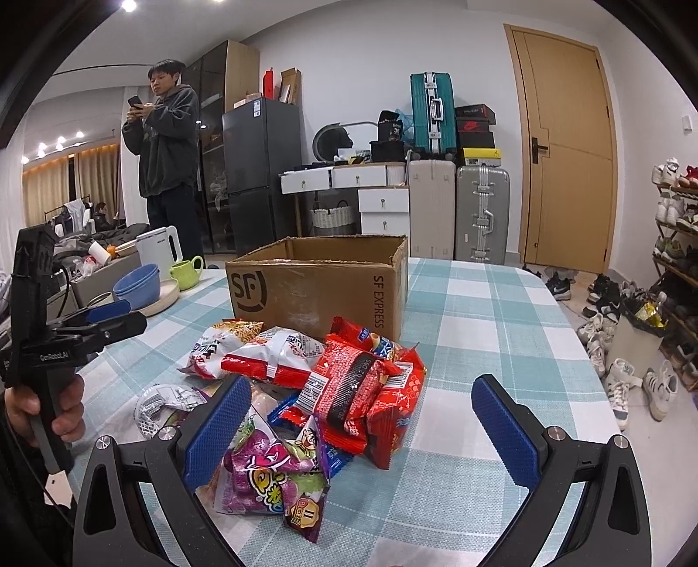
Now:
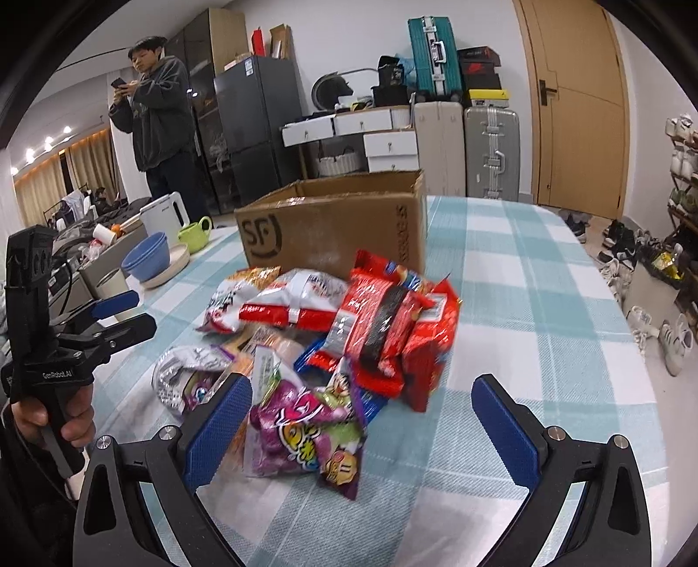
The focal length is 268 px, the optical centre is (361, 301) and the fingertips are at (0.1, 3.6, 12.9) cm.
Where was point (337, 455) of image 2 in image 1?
[301, 502]
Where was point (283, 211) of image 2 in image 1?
[270, 270]
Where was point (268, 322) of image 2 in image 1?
[247, 375]
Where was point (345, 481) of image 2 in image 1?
[308, 525]
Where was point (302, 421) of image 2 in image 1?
[271, 468]
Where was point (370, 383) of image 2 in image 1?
[336, 440]
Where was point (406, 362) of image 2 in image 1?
[369, 424]
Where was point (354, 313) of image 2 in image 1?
[326, 376]
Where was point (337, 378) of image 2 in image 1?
[306, 433]
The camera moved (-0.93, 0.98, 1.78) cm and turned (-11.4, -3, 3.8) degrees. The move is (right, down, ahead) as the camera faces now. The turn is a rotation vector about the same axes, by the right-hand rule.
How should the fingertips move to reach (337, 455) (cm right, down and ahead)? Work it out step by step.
Match in image 1: (301, 502)
Lens distortion: too large to triangulate
Estimated depth ≈ 15.5 cm
Right of the camera ≈ -1.6 cm
Down from the camera ≈ 10.1 cm
Offset = (right, down, depth) - fingertips = (-1.6, 10.1, 15.5) - (0.1, 3.6, 12.9) = (-1.7, 6.5, 2.6) cm
Between the fingers? no
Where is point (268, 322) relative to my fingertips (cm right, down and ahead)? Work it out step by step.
Match in image 1: (247, 375)
Lens distortion: small
With the camera's turn undone = (247, 375) rotated by (11.4, 3, -3.8) degrees = (270, 325)
Parallax in y = 325 - 322 = 3 px, too small to triangulate
Estimated depth ≈ 23.8 cm
Right of the camera ≈ -8.6 cm
Down from the camera ≈ 2.0 cm
Offset = (right, down, depth) - fingertips = (-8.6, 2.0, 23.8) - (0.1, 3.6, 12.9) = (-8.7, -1.6, 10.9) cm
Between the fingers? no
